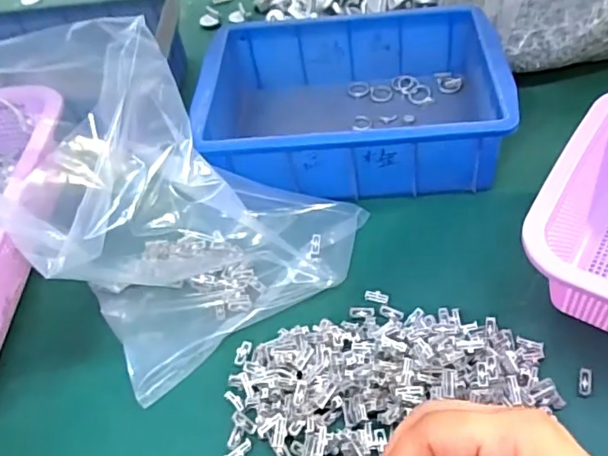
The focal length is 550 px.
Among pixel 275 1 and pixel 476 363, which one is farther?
pixel 275 1

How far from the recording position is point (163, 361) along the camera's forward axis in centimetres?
36.7

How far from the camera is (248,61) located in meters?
0.537

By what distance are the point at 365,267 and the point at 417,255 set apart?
0.131 feet

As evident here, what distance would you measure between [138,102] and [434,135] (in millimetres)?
204

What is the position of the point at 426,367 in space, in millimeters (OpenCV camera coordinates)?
(71, 81, 315)

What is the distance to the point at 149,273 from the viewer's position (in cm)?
41.1

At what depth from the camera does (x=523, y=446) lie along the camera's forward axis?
20.4 centimetres

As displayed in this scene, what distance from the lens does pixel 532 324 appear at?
34.6 cm

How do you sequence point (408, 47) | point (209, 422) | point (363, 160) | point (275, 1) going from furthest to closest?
point (275, 1), point (408, 47), point (363, 160), point (209, 422)

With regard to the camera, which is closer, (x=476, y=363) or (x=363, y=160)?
(x=476, y=363)

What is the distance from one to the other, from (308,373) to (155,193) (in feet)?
0.454

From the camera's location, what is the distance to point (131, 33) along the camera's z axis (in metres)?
0.262

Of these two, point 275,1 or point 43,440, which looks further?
point 275,1

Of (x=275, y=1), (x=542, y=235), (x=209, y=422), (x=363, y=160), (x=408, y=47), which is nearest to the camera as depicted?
(x=542, y=235)

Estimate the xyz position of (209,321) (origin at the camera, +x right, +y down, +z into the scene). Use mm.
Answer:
(-64, 64, 386)

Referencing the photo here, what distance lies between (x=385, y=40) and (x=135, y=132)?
297 mm

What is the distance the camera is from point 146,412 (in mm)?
350

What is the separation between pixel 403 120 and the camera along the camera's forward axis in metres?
0.496

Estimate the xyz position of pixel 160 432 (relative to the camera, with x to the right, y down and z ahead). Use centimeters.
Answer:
(-8.6, 12.4, 34.2)

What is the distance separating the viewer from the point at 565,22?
472 millimetres

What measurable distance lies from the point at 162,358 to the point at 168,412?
0.119 feet
